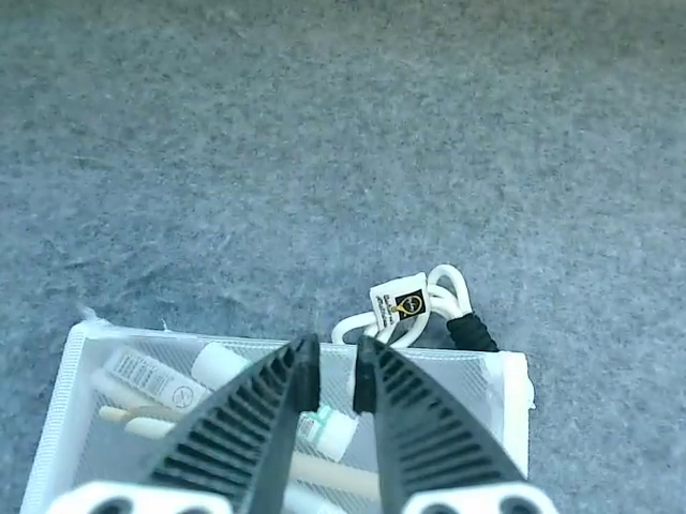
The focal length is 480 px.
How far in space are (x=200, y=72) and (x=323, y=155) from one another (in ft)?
0.361

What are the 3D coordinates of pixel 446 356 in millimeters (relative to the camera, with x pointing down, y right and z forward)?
(48, 44, 233)

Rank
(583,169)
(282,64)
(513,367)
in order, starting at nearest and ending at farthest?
(513,367) → (583,169) → (282,64)

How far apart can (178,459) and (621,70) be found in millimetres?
375

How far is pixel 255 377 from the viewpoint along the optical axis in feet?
0.360

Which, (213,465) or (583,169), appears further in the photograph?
(583,169)

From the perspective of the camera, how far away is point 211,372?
0.233 m

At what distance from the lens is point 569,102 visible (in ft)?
1.073

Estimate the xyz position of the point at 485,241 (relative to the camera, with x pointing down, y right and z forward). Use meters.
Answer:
(-0.009, 0.075, 0.282)

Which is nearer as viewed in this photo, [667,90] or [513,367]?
[513,367]

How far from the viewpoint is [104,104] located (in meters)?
0.321

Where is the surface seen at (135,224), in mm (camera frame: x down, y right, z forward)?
(-19, -129, 284)

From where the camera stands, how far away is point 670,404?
0.244 metres

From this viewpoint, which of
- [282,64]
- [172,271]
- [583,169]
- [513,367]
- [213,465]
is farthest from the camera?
[282,64]

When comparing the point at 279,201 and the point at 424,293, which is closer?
the point at 424,293

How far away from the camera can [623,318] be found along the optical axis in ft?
0.863

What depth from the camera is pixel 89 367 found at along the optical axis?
23.7 cm

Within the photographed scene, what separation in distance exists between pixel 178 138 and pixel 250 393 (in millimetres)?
248

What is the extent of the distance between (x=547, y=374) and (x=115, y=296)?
0.234 metres

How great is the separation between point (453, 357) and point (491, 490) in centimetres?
15.9

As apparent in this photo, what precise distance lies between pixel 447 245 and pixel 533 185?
0.070 metres

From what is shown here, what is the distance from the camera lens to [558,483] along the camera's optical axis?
228 mm

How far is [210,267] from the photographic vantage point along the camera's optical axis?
0.895ft
